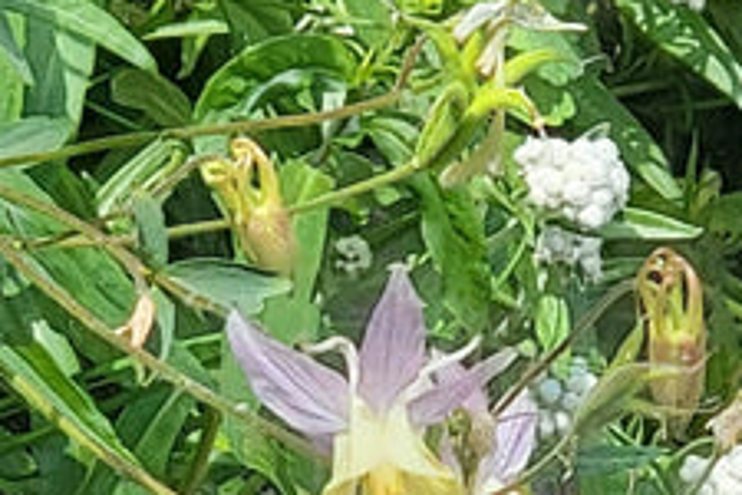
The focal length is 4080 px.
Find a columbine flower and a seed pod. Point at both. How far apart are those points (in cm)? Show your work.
Columbine flower: pixel (371, 417), depth ≈ 76.1 cm
Seed pod: pixel (674, 334), depth ≈ 82.6 cm
Offset across the image ≈ 6.4 cm
Depth offset = 82.6 − 76.1 = 6.5 cm
Distance = √(offset across the image² + depth offset²) = √(6.4² + 6.5²) = 9.1 cm
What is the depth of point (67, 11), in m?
0.855
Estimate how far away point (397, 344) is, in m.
0.771
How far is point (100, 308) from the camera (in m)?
0.843
